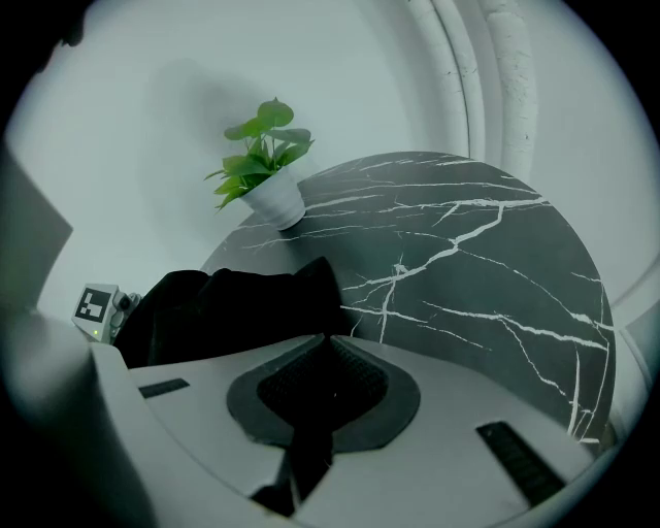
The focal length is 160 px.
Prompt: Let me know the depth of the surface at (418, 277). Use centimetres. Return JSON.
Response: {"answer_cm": 12.4}

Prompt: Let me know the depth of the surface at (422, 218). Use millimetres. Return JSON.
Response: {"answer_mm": 163}

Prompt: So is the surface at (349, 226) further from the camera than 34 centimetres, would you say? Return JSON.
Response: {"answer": false}

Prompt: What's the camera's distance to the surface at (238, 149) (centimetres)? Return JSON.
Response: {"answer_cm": 39.5}

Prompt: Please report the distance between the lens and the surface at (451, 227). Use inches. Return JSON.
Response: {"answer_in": 5.4}

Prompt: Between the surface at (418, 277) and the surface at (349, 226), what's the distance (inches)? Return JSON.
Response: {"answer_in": 4.7}

